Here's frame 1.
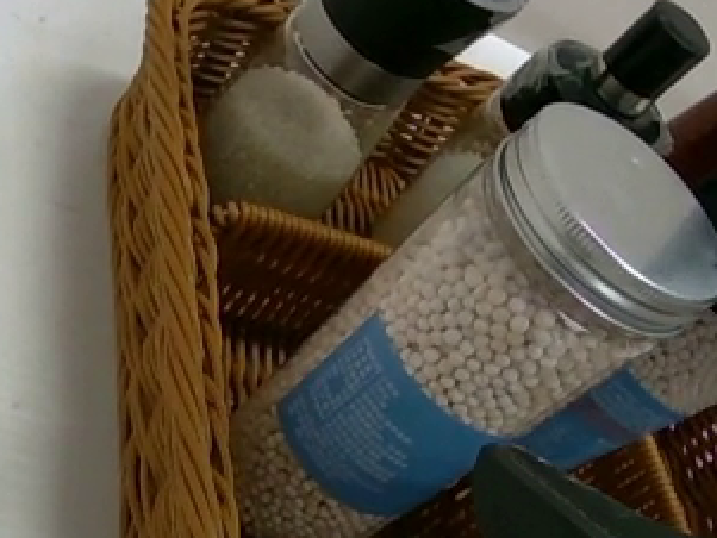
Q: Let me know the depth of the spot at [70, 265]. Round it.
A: Roughly 32 cm from the viewpoint.
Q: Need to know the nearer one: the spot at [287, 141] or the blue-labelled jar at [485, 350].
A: The blue-labelled jar at [485, 350].
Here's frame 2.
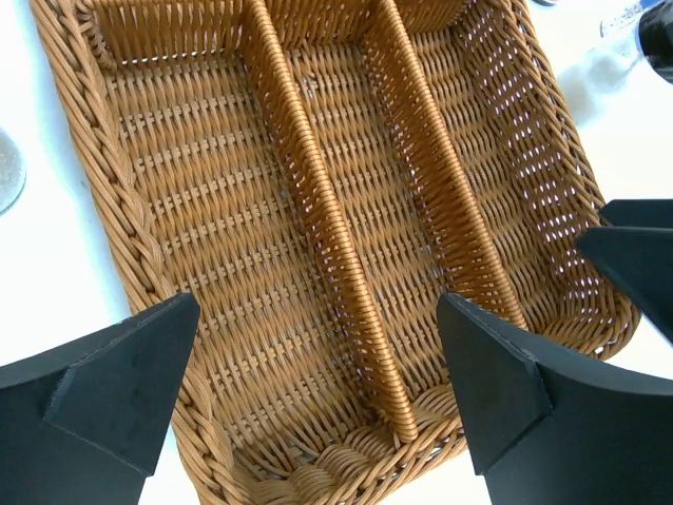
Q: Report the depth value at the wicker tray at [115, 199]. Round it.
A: 18 cm, roughly.
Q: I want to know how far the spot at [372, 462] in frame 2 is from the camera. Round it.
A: It's 20 cm away.
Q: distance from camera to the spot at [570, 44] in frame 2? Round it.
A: The camera is 39 cm from the spot at [570, 44] in frame 2.
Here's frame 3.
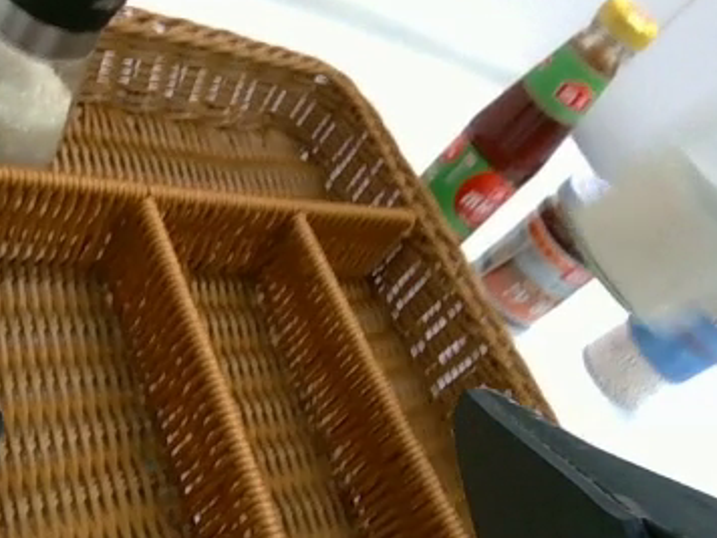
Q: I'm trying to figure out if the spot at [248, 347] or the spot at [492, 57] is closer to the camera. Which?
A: Should be the spot at [248, 347].
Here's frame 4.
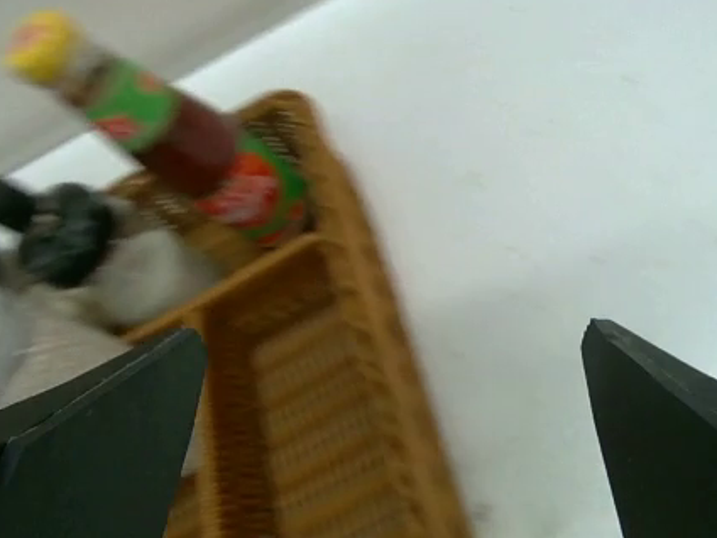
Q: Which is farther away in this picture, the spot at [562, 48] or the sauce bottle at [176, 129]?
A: The spot at [562, 48], it's more distant.
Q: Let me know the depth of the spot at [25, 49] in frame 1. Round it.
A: It's about 37 cm away.
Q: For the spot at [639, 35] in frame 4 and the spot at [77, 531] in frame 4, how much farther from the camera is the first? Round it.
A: Depth difference is 28 cm.
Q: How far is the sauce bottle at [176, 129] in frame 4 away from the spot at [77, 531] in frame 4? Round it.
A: They're about 26 cm apart.
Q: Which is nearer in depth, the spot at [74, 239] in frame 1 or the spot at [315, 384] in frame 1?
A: The spot at [315, 384] in frame 1 is nearer.
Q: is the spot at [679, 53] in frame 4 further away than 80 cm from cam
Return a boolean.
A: False
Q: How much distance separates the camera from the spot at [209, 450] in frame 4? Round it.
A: 32 cm, roughly.
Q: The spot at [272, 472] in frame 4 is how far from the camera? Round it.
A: Roughly 36 cm.
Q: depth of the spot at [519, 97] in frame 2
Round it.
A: Approximately 30 cm.
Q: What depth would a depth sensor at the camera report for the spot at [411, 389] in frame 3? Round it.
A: 43 cm, roughly.
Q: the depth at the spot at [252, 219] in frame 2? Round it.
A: About 25 cm.
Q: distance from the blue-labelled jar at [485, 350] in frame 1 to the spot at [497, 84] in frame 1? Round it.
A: Best guess: 25 cm.
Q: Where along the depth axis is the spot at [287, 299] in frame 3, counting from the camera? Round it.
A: It's about 39 cm away.
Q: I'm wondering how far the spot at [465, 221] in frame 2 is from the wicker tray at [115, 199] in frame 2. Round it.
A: I get 19 cm.
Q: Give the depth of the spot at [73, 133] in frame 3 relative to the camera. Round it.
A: Roughly 40 cm from the viewpoint.
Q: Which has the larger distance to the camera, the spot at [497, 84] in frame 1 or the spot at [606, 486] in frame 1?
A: The spot at [497, 84] in frame 1 sits farther back.
